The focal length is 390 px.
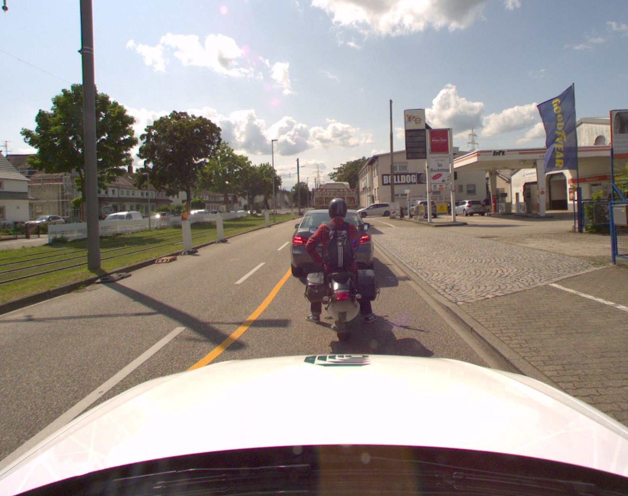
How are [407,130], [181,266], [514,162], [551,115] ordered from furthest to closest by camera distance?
[514,162] → [407,130] → [551,115] → [181,266]

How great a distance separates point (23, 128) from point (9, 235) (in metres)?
16.0

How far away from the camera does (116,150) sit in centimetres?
2661

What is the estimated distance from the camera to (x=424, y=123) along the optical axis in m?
24.4

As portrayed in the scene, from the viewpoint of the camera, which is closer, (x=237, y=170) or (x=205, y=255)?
(x=205, y=255)

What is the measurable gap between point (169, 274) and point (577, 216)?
1559cm

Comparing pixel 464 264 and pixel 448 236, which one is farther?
pixel 448 236

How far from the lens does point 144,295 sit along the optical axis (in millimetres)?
7662

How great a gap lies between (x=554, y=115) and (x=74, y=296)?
1799cm

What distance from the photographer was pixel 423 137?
80.9ft

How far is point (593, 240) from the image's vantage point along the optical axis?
13.0 metres

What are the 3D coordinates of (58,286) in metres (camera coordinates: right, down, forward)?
(-5.24, 0.75, 8.52)

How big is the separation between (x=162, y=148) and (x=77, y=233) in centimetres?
1777

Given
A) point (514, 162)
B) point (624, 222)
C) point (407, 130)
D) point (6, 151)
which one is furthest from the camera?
point (6, 151)

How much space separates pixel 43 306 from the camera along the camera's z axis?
7.36m

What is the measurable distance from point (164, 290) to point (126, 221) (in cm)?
2366

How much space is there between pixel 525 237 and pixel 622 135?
23.2 ft

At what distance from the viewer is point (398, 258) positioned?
11.0 meters

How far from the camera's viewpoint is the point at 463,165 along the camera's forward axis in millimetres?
30527

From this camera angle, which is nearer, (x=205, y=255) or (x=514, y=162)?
(x=205, y=255)

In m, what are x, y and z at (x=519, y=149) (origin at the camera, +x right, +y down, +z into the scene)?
(14.70, -6.96, 27.06)

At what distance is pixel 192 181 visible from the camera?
46716mm

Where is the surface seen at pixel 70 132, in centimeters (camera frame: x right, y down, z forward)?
(-1420, -672, 2318)
